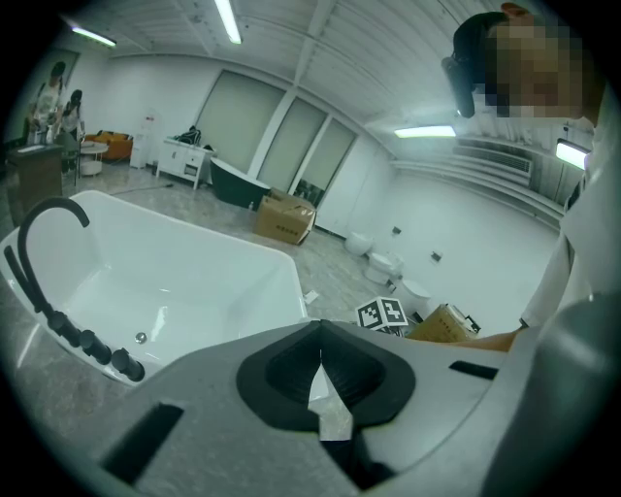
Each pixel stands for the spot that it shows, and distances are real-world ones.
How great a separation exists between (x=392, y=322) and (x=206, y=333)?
946 millimetres

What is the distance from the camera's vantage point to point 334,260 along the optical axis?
2.642 meters

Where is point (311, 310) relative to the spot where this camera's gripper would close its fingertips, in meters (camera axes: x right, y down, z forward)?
(-0.050, 0.535, 1.263)

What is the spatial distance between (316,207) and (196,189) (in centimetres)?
274.2

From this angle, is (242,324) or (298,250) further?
(298,250)

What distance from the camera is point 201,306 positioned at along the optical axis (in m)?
0.752

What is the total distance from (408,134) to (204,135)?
4017 mm

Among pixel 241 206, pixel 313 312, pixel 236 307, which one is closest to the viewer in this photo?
pixel 236 307

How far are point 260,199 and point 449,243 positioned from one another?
3.593 m

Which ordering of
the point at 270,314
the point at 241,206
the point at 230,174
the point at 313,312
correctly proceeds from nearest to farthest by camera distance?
the point at 270,314 < the point at 313,312 < the point at 230,174 < the point at 241,206

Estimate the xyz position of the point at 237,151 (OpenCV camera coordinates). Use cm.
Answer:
(-171.6, -213.7, 261.9)

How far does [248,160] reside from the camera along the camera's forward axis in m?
2.775

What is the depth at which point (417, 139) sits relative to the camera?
2.142m

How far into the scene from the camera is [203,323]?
2.263 ft

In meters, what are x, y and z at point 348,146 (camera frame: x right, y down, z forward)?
(0.791, -2.532, 3.094)

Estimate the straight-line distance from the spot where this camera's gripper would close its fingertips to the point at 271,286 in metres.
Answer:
0.814

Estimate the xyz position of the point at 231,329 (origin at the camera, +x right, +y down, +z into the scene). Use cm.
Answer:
(-52.3, 49.2, 76.8)

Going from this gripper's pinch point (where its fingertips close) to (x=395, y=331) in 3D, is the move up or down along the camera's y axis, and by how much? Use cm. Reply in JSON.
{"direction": "down", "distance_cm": 11.2}

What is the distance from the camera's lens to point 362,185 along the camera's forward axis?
3.537 metres

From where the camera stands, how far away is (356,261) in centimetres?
319.9

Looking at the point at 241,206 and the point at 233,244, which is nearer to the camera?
the point at 233,244

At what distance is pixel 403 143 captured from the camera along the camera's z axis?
2.530 m

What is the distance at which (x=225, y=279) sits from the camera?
789mm

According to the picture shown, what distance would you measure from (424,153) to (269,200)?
326.0cm

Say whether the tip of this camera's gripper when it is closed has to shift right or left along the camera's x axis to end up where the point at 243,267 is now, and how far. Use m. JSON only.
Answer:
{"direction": "left", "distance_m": 0.438}

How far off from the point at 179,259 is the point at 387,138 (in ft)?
13.446

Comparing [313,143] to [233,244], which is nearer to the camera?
[233,244]
